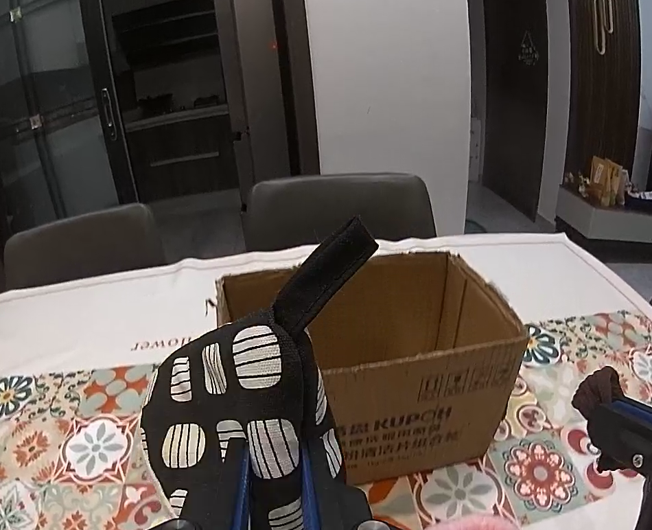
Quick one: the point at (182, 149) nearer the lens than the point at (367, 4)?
no
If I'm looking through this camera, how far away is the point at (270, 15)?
1.43 metres
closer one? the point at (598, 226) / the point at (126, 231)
the point at (126, 231)
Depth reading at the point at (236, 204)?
3.32 metres
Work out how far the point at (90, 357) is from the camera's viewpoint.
0.53 metres
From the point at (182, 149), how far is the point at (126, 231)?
2.89 metres
